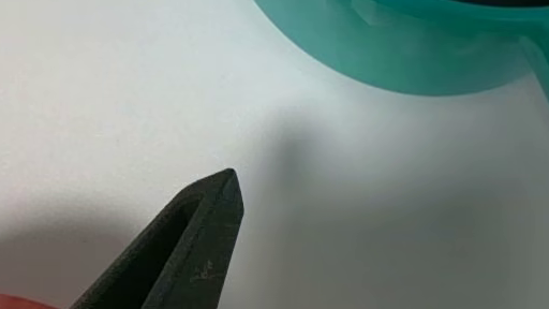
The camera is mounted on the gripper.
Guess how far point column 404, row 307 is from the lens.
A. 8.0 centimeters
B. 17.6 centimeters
B
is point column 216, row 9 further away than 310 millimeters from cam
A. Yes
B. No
B
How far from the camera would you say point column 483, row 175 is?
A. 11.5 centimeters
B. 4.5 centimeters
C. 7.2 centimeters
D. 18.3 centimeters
D
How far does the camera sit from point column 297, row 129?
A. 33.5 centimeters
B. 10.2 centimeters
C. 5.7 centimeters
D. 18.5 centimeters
D
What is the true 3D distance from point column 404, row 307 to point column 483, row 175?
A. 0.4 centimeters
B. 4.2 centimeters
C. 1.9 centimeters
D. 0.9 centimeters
B
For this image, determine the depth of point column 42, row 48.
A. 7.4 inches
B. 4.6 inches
A
